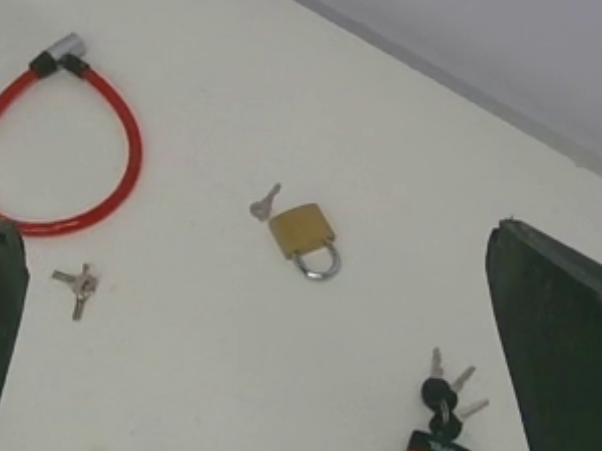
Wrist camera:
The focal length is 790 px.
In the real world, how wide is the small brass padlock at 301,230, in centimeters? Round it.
Best guess: 5 cm.
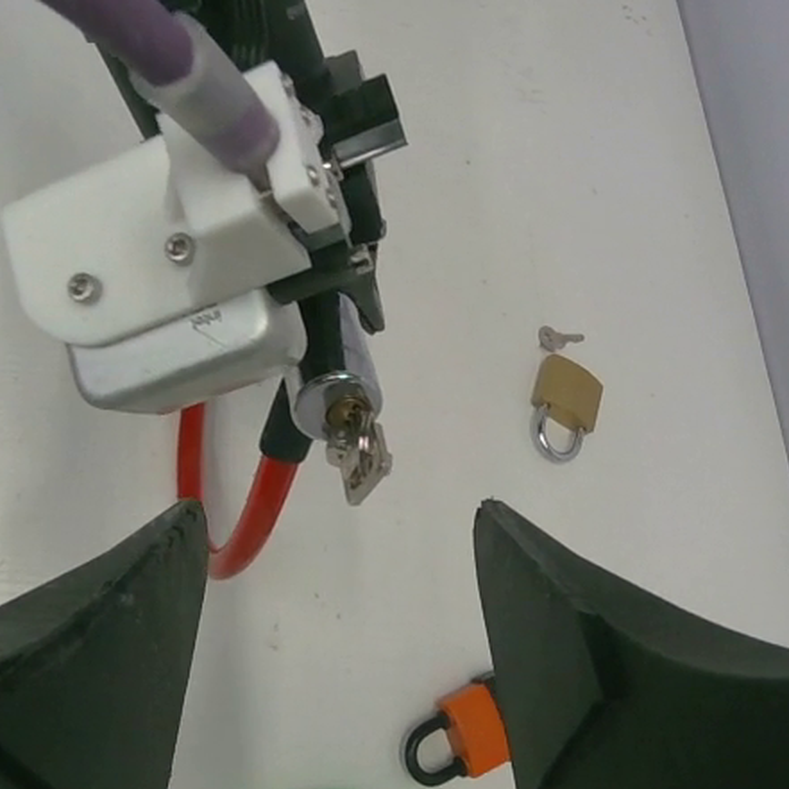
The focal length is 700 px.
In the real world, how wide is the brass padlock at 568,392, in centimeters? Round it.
Best guess: 5 cm.
